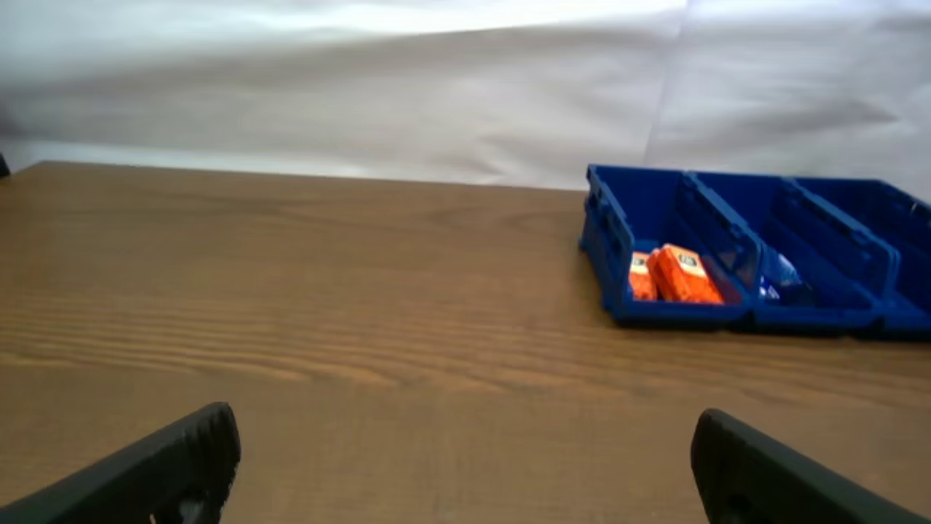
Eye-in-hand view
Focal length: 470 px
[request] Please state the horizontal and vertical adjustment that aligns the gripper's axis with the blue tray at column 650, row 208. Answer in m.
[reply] right by 0.172 and down by 0.089
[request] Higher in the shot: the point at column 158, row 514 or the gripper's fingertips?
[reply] the gripper's fingertips
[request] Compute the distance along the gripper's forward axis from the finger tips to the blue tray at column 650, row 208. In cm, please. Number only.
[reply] 39.0
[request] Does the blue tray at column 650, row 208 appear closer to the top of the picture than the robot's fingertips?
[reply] yes
